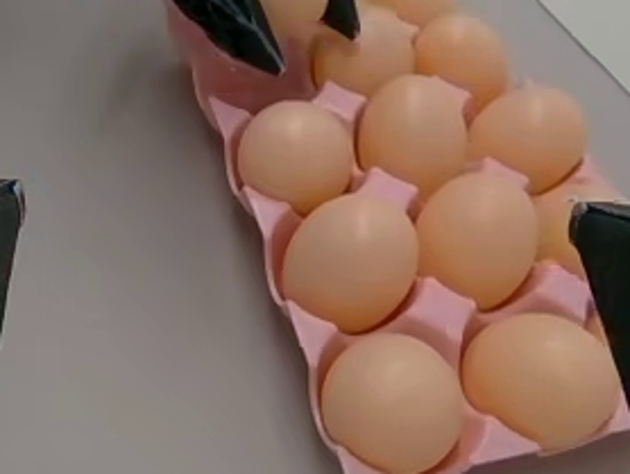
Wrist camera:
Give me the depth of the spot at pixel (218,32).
~12.0 inches.
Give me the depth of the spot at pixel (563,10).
~18.8 inches.
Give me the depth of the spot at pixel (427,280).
~11.3 inches.
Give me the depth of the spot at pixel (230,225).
~13.0 inches.
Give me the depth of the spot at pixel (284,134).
~11.7 inches.
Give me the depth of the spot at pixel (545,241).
~12.1 inches.
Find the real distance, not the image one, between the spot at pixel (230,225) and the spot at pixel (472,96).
~4.4 inches.
